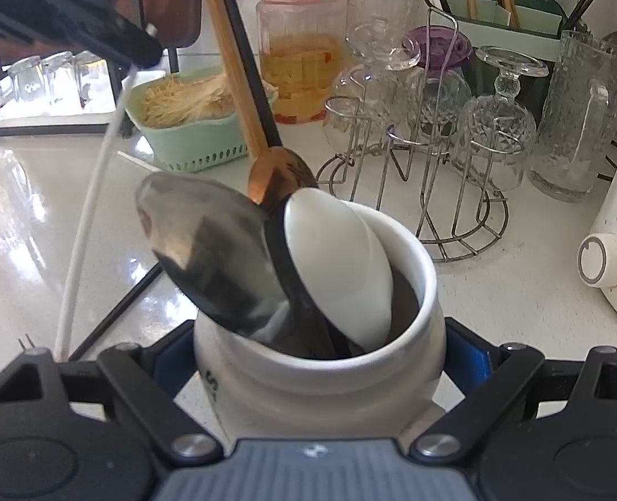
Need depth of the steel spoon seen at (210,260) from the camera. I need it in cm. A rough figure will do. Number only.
9
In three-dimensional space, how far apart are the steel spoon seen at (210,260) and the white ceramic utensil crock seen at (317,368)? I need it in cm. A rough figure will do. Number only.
3
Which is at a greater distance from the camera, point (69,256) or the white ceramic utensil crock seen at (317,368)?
point (69,256)
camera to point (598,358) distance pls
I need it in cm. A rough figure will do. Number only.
7
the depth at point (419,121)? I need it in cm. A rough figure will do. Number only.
33
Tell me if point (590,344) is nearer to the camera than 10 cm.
no
